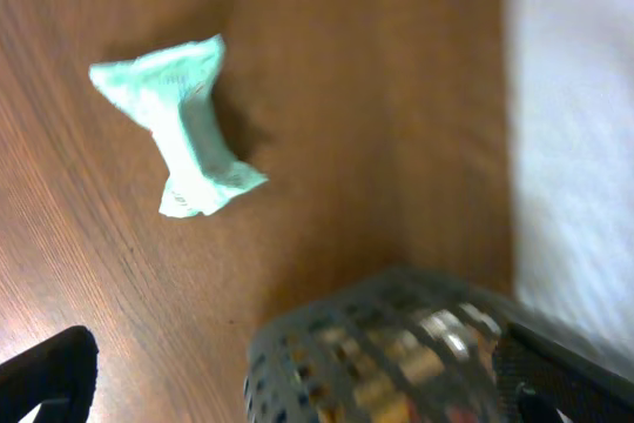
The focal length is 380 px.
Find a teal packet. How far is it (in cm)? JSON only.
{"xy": [156, 86], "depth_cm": 24.0}
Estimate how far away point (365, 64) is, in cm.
32.8
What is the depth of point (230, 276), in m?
0.337
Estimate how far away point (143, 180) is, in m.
0.288
